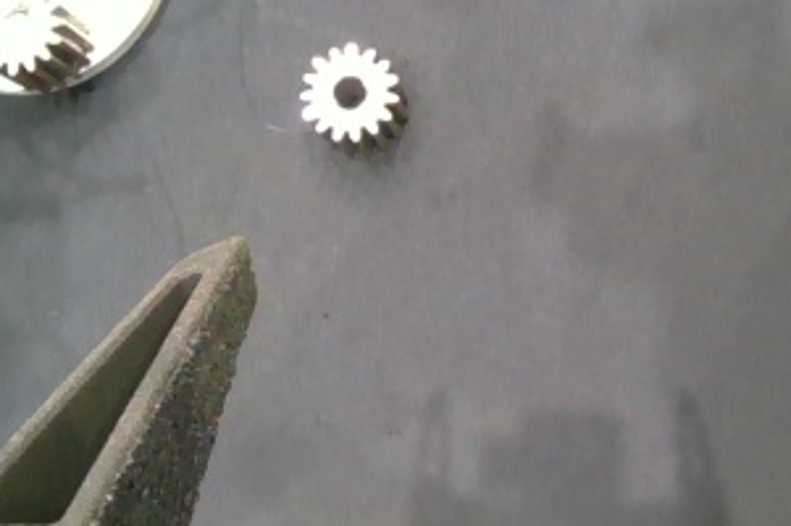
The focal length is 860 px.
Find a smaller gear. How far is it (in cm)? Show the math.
Position in the image: (32, 38)
Opposite edges: (11, 78), (60, 7)
Span in pixels = √((60 − 11)² + (78 − 7)²) = 86 px
True span ≈ 3.8 cm
Depth = focal length × true span ÷ span in pixels = 860 × 3.8 ÷ 86 = 38.0 cm
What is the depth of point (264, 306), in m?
0.378
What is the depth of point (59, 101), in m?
0.392
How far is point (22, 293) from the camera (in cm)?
38.5
